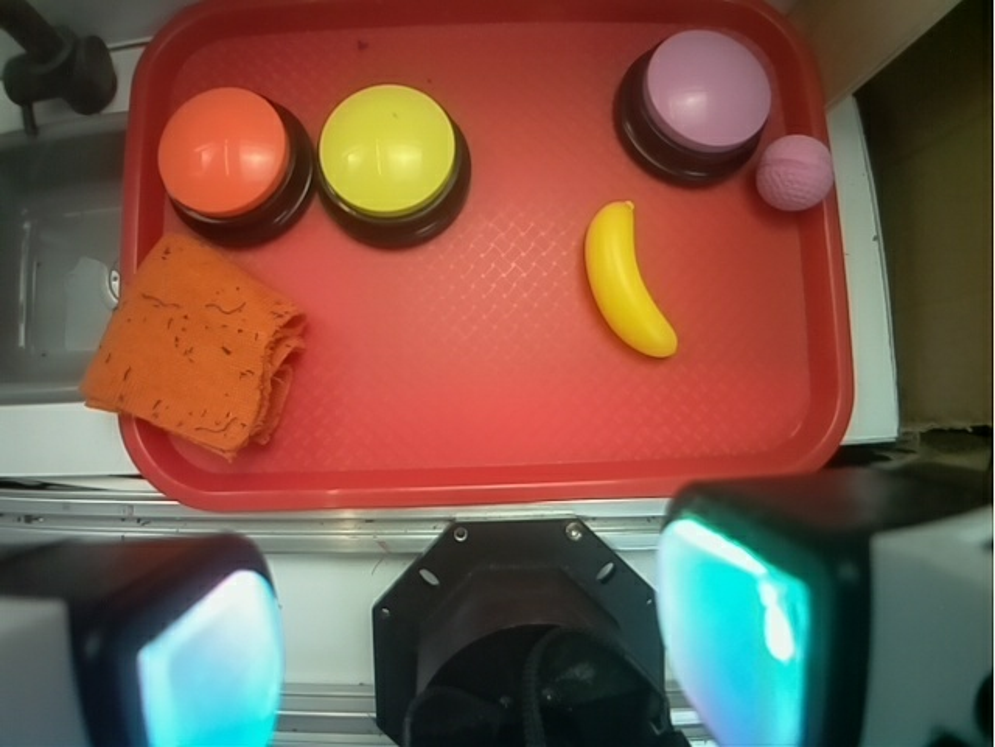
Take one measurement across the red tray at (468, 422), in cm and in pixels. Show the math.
Physical span ≈ 41.1 cm
Edges: (122, 255), (841, 255)
Span in pixels = 841 − 122 = 719 px
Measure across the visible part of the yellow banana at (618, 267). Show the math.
Physical span ≈ 8.3 cm
Edges: (599, 210), (647, 355)
Span in pixels = √((647 − 599)² + (355 − 210)²) = 153 px
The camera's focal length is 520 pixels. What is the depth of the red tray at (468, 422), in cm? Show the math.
Distance from the camera = focal length × physical span / span in pixels = 520 × 41.1 / 719 = 29.7 cm
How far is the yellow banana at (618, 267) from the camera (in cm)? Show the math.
Distance from the camera = focal length × physical span / span in pixels = 520 × 8.3 / 153 = 28.2 cm
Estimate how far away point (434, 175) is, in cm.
26.2
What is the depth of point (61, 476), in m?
0.29
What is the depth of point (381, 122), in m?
0.26
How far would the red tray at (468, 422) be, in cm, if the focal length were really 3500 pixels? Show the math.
Distance from the camera = focal length × physical span / span in pixels = 3500 × 41.1 / 719 = 200.1 cm
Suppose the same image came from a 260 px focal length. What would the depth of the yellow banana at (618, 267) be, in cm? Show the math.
Distance from the camera = focal length × physical span / span in pixels = 260 × 8.3 / 153 = 14.1 cm
